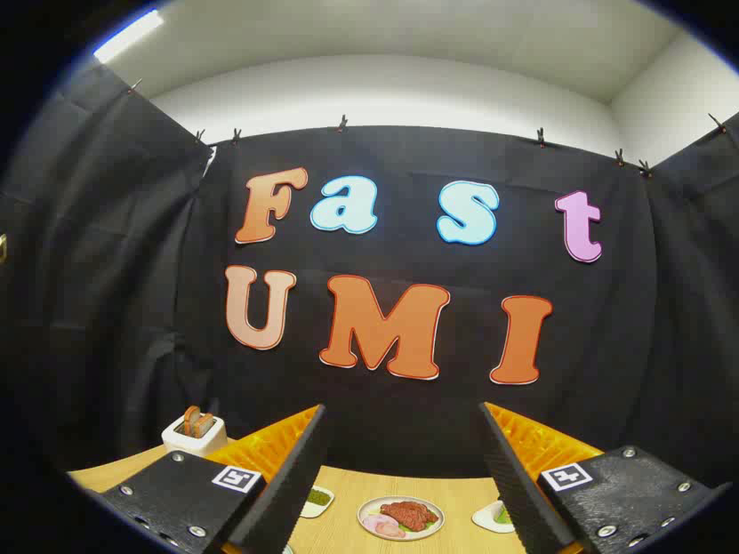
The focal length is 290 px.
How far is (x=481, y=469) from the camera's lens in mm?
697

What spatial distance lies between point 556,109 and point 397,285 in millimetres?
1132

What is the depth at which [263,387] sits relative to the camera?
910 mm

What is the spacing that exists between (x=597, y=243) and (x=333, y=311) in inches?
34.61

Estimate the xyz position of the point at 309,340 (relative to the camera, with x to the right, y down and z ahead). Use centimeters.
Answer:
(-19.1, 22.4, 88.5)

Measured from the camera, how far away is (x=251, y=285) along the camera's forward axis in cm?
96.6

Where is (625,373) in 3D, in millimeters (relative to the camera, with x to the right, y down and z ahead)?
(830, 363, 625)

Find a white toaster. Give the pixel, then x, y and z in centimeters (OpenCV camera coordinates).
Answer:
[195, 434], at (-46.2, 44.1, 53.2)

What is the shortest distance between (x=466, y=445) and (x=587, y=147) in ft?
4.445

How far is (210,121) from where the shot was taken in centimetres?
121.6

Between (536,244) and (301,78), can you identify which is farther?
(301,78)

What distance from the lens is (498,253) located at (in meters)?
0.785

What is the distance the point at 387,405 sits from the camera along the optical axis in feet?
2.629

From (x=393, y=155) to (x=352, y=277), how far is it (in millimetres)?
495

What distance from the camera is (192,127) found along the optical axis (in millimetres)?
1241

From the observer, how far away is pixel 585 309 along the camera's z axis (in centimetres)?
69.8

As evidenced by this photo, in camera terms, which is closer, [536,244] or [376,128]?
[536,244]

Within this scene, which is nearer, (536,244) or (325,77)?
(536,244)
